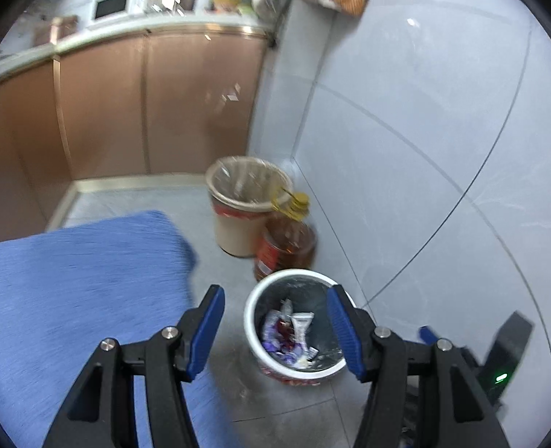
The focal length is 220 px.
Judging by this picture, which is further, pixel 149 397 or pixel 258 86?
pixel 258 86

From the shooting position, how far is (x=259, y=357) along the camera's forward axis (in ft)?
1.119

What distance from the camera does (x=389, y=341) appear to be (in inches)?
2.61

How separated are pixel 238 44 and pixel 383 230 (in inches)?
29.71

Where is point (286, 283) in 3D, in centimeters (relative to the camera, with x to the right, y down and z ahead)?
(2.6, 13.5, 49.2)

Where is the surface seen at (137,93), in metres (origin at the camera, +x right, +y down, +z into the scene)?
(-0.519, -0.496, 0.614)

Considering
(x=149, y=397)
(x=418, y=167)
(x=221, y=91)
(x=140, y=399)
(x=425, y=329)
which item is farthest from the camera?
(x=221, y=91)

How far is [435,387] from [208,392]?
0.554 feet

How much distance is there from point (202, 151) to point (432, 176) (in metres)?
0.858

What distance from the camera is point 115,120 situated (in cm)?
65.5

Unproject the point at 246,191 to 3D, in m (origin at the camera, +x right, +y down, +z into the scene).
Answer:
(-0.105, -0.119, 0.796)

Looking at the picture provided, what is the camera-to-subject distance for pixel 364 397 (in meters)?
0.385

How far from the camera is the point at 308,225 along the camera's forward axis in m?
0.698

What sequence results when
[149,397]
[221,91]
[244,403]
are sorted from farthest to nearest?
[221,91] → [244,403] → [149,397]

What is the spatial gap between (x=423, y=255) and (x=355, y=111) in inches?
13.59

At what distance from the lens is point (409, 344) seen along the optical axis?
0.218ft

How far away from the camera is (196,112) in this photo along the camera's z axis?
752 millimetres

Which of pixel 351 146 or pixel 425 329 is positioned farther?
pixel 351 146

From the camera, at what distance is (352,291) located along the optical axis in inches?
18.78

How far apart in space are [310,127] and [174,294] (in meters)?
0.636

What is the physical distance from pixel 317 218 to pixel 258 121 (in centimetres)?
41.8

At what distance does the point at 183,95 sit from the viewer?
0.686m

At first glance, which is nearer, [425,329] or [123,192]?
[425,329]
